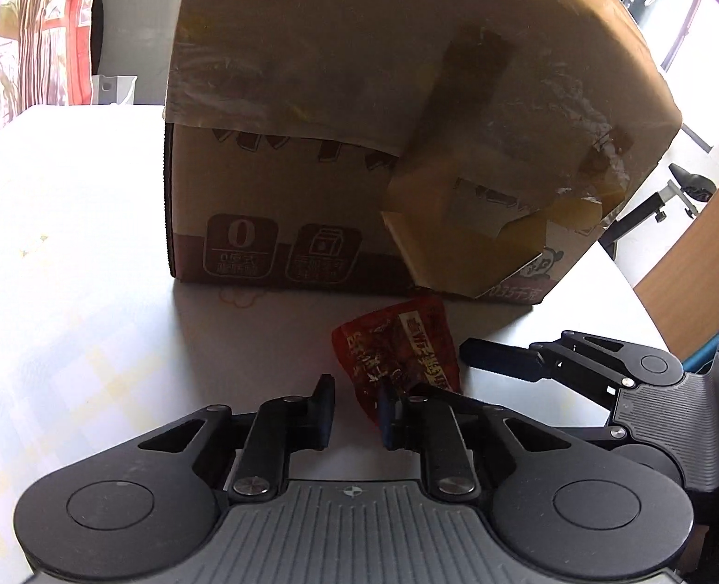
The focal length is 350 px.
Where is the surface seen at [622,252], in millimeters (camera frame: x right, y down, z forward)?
(1231, -195, 1274)

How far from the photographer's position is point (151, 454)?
6.2 cm

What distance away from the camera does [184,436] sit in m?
0.078

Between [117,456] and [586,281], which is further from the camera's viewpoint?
[586,281]

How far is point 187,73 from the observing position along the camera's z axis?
8.1 centimetres

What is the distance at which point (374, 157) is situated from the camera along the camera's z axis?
120 mm

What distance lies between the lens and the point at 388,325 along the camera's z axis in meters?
0.160

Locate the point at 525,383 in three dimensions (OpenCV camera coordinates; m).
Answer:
(0.108, 0.059, 0.202)

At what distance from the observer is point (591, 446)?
0.209ft

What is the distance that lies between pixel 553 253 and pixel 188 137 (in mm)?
204

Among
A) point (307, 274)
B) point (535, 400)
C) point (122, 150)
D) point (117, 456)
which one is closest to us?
point (117, 456)

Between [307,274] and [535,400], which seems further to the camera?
[535,400]

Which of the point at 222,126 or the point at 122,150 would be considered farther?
the point at 122,150

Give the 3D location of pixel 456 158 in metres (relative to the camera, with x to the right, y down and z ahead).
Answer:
(0.035, -0.049, 0.117)

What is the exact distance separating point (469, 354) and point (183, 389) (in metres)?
0.151

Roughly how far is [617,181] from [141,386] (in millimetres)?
258

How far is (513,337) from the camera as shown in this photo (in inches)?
8.68

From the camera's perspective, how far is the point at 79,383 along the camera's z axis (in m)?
0.110

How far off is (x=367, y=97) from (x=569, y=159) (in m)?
0.097

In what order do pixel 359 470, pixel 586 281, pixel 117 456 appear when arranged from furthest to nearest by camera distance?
1. pixel 586 281
2. pixel 359 470
3. pixel 117 456

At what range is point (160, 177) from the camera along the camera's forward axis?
214mm

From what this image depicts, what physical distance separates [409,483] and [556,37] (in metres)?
0.146

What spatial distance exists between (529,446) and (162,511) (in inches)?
3.42
